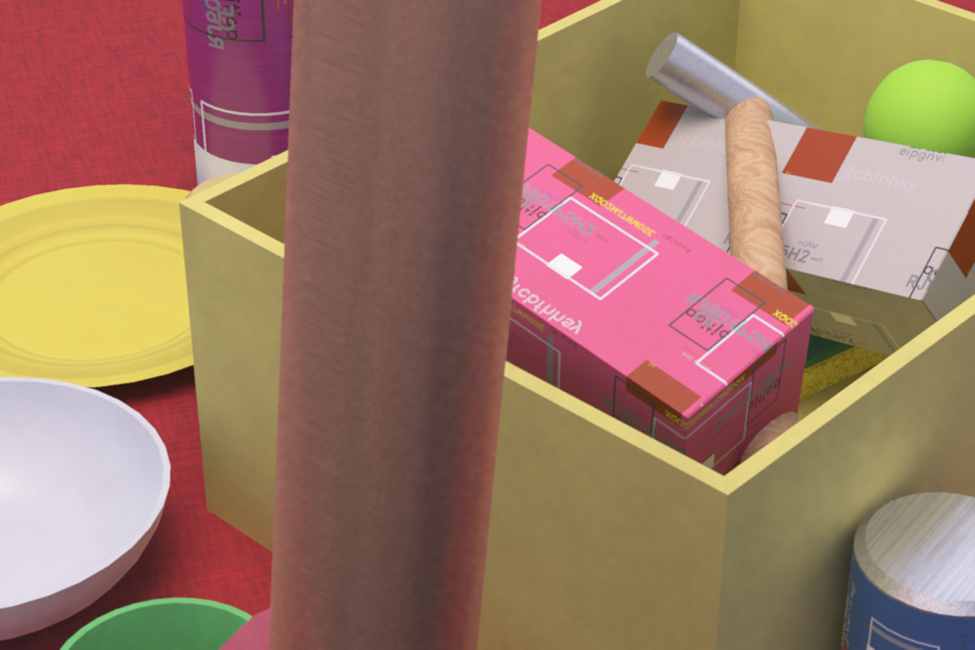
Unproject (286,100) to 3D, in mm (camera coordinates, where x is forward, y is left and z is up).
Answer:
(1200, 113, 127)

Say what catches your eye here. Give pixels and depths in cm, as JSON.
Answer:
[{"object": "plate", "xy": [94, 285], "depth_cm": 117.9}]

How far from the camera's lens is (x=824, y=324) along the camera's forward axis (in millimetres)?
1045

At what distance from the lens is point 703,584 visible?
0.79 metres

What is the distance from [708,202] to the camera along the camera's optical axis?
3.448ft

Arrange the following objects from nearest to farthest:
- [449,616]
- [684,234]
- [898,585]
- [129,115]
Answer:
[449,616]
[898,585]
[684,234]
[129,115]

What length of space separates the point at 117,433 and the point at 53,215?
257 millimetres

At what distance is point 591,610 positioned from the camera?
0.84 m

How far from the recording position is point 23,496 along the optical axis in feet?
3.34

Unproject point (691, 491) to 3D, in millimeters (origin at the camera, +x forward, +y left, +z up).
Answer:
(769, -73, -60)

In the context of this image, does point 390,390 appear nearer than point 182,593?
Yes

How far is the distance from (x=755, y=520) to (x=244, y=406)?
27.5 centimetres

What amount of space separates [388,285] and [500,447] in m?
0.26

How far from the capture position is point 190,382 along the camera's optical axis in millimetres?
1109

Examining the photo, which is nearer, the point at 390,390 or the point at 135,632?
the point at 390,390

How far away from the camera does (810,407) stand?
3.561ft

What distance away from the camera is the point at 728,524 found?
2.511 ft

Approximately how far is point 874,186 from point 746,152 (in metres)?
0.07
